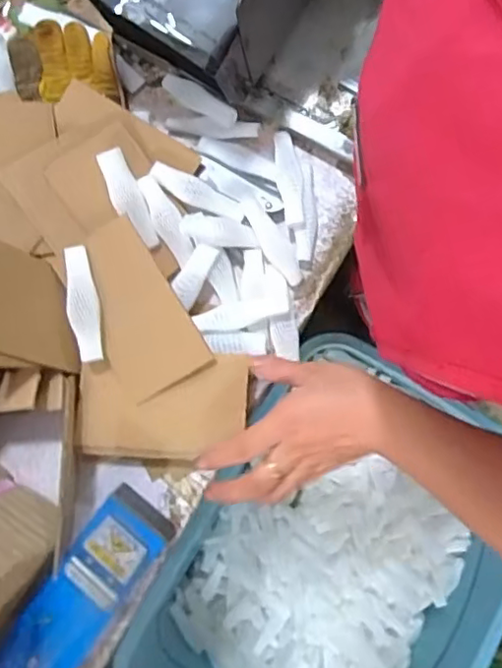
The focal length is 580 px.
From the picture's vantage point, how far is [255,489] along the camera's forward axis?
0.468 meters

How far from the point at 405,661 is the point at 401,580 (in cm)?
13.1

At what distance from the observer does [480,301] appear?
0.198 meters

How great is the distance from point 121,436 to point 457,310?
1.210ft

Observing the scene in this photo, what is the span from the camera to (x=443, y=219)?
8.15 inches

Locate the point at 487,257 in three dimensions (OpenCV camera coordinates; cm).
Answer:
(8.1, -2.7, 19.1)

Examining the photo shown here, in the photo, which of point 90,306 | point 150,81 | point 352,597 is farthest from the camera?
point 352,597

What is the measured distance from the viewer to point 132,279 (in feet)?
1.647

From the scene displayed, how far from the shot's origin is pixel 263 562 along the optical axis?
46.51 inches

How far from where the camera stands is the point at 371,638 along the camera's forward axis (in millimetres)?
1169

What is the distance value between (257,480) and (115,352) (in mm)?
153

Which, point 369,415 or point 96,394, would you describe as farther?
point 96,394

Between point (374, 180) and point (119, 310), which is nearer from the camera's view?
point (374, 180)

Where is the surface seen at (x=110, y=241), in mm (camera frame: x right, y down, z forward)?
(-116, -82, 485)

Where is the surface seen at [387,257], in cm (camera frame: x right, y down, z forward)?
(6.0, -3.5, 25.0)

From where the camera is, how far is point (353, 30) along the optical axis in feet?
1.667

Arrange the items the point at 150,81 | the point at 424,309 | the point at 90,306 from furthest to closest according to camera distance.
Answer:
the point at 150,81 > the point at 90,306 > the point at 424,309

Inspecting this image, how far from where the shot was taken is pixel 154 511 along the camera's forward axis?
56.3 cm

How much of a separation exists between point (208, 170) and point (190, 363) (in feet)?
0.564

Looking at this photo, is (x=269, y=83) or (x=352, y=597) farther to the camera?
(x=352, y=597)

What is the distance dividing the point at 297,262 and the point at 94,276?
0.177 m

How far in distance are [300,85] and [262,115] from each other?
0.052 meters

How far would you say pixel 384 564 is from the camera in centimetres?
114.2
